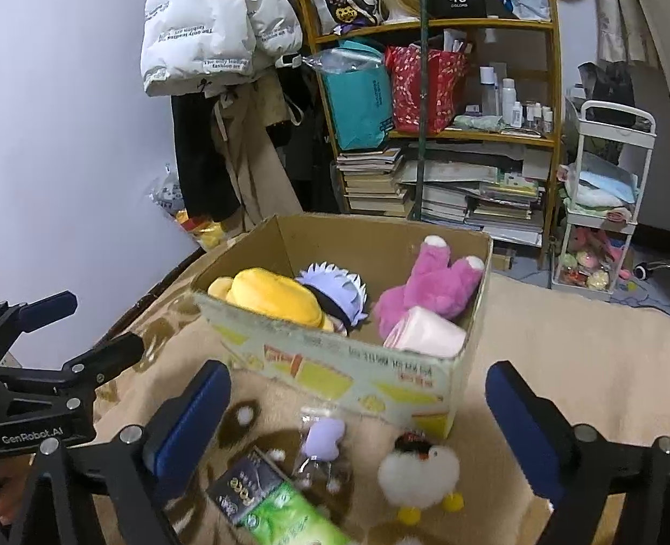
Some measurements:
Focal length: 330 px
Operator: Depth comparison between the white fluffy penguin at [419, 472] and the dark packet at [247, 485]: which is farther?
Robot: It would be the dark packet.
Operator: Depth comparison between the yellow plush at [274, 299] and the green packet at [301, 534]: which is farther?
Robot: It would be the yellow plush.
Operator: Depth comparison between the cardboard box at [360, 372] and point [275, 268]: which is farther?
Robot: It would be point [275, 268].
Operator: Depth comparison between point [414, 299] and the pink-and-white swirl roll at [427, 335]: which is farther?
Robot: It would be point [414, 299].
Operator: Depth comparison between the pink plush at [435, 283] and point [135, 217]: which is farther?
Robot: It would be point [135, 217].
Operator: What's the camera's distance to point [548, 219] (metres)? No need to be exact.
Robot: 0.84 metres or so.
